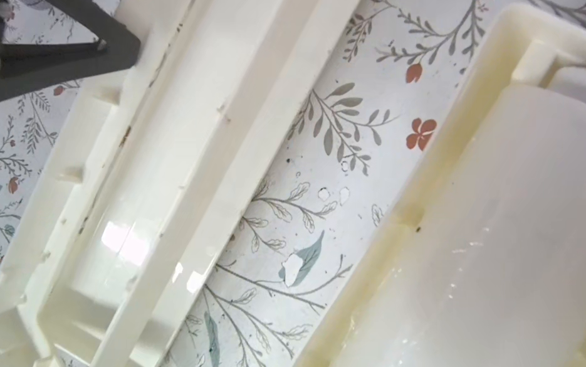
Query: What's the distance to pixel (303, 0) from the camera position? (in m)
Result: around 0.195 meters
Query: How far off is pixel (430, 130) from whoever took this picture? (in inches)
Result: around 8.3 inches
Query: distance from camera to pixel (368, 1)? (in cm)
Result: around 23.1 centimeters
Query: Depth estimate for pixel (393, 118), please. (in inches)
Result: around 8.6 inches
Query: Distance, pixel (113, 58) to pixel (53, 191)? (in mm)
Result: around 85 millimeters
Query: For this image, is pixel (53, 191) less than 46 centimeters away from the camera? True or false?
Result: true
